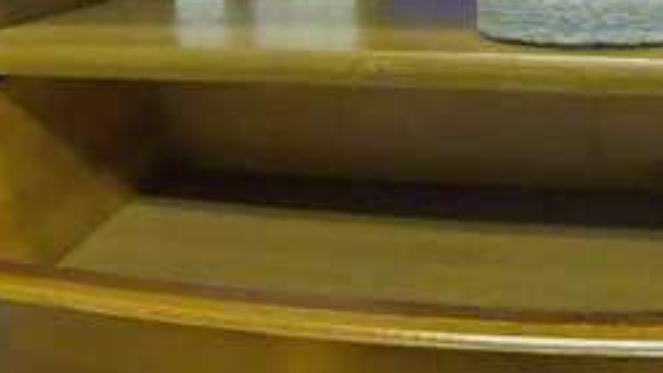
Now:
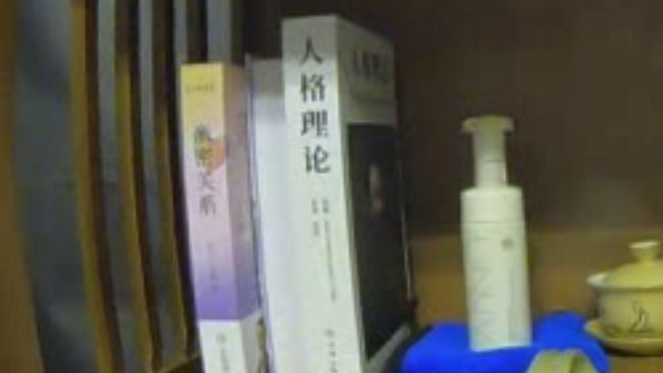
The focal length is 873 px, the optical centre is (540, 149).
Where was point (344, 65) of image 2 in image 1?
out of view
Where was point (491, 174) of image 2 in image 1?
out of view
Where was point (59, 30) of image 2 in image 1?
out of view
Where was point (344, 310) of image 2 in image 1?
out of view
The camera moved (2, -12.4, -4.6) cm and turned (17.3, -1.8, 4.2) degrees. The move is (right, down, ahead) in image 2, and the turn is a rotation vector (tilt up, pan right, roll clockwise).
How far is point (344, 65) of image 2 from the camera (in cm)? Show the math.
Match in image 1: out of view, so can't triangulate
Estimated depth: about 52.6 cm
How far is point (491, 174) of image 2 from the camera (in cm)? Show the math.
Match in image 1: out of view, so can't triangulate
Estimated depth: about 59.2 cm
